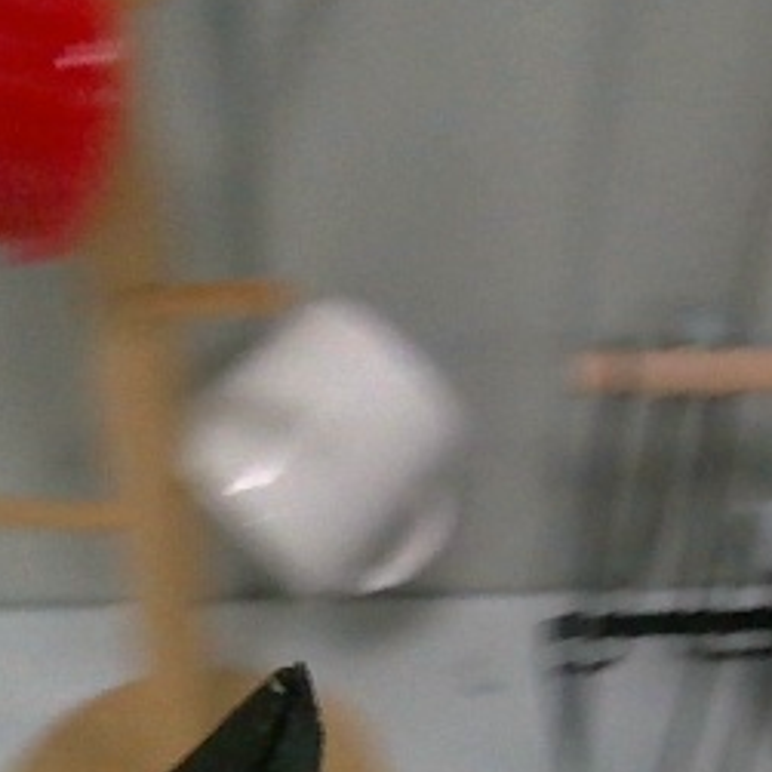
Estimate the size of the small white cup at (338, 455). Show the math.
True size ≈ 7.3 cm
Edges: (247, 547), (430, 364)
Size in pixels = √((430 - 247)² + (547 - 364)²) = 259 px
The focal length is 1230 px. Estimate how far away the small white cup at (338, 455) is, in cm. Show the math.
Distance = focal length · true size / size in pixels = 1230 · 7.3 / 259 = 34.7 cm
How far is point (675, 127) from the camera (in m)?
0.386
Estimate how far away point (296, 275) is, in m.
0.383
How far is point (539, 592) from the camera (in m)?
0.515
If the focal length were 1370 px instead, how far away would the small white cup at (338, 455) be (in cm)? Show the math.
Distance = focal length · true size / size in pixels = 1370 · 7.3 / 259 = 38.6 cm
